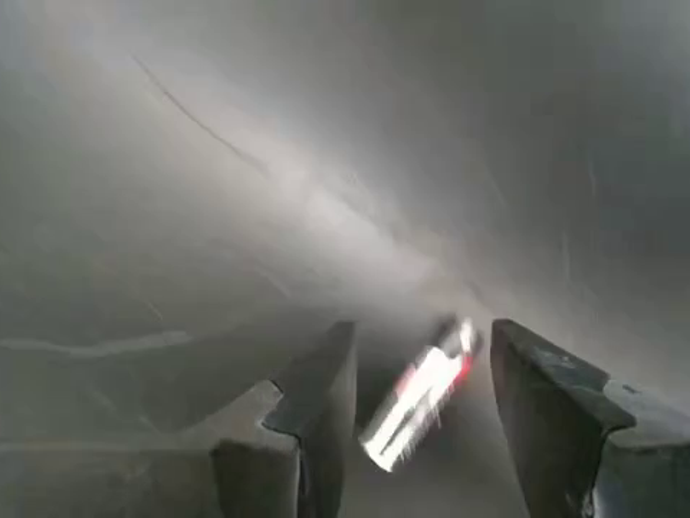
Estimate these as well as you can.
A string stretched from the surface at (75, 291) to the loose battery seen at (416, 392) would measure 12 centimeters.
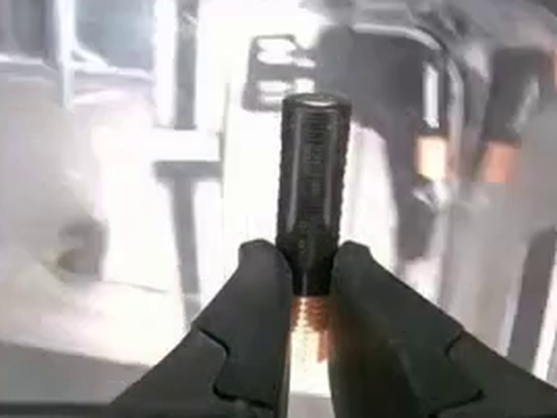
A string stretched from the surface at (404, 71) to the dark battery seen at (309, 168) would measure 15 centimeters.
